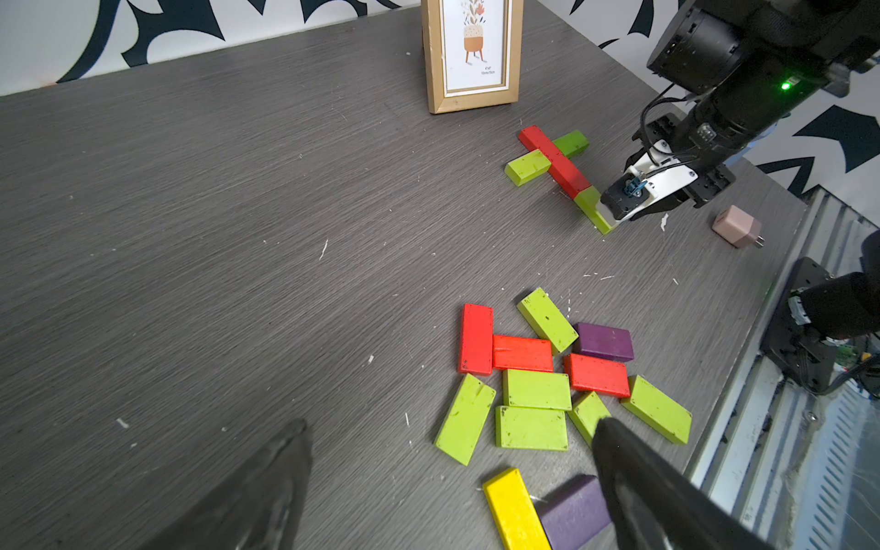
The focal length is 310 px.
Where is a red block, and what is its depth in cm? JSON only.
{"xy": [597, 375], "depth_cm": 28.9}
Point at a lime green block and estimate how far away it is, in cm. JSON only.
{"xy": [661, 413], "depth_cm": 28.5}
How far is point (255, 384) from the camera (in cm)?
24.9
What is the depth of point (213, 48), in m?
0.444
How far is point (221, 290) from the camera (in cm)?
27.7
